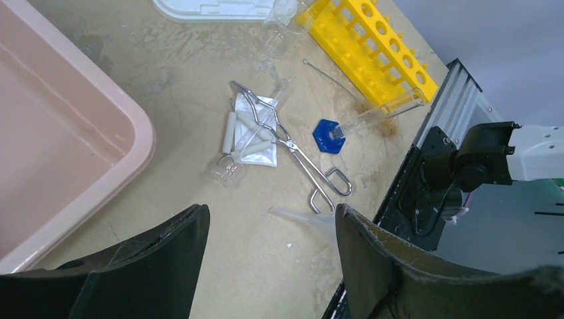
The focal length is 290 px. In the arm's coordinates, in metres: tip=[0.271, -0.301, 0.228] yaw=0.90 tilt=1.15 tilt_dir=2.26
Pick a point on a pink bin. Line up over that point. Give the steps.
Pink bin: at (77, 132)
Going straight down, the gripper lands at: (201, 226)
Error right in the picture ≈ -0.136 m
Error up in the picture ≈ 0.093 m
Picture right, in the arm's axes = (cos(yaw), sin(yaw)) = (cos(0.90), sin(0.90)) = (0.622, 0.783)
Picture up, in the arm's axes = (-sin(yaw), cos(yaw)) = (-0.783, 0.622)
Move = error right × picture right + error up × picture up = -0.136 × (0.622, 0.783) + 0.093 × (-0.783, 0.622) = (-0.157, -0.049) m
Goal = tip + move = (0.271, -0.301) + (-0.157, -0.049) = (0.114, -0.350) m
Distance to move = √((-0.157)² + (-0.049)²) = 0.164 m
Lined up before moving (within 0.02 m)? 0.164 ≥ 0.02, so no
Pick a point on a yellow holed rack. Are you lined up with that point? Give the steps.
Yellow holed rack: at (372, 56)
Going straight down, the gripper lands at: (201, 226)
Error right in the picture ≈ 0.259 m
Error up in the picture ≈ 0.293 m
Picture right, in the arm's axes = (cos(yaw), sin(yaw)) = (cos(0.90), sin(0.90)) = (0.622, 0.783)
Picture up, in the arm's axes = (-sin(yaw), cos(yaw)) = (-0.783, 0.622)
Move = error right × picture right + error up × picture up = 0.259 × (0.622, 0.783) + 0.293 × (-0.783, 0.622) = (-0.068, 0.385) m
Goal = tip + move = (0.271, -0.301) + (-0.068, 0.385) = (0.203, 0.084) m
Distance to move = √((-0.068)² + 0.385²) = 0.391 m
Lined up (within 0.02 m)? 0.391 ≥ 0.02, so no
